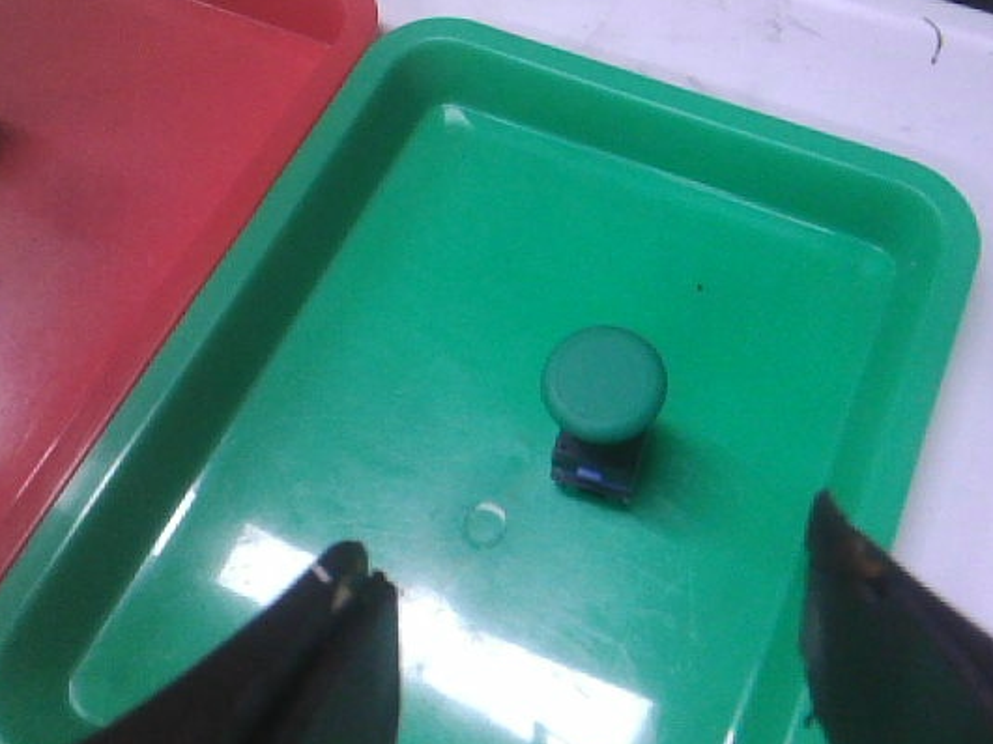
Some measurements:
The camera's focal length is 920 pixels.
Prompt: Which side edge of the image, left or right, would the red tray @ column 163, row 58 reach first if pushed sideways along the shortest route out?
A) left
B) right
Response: A) left

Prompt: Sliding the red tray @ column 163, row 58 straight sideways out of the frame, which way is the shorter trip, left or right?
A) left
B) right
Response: A) left

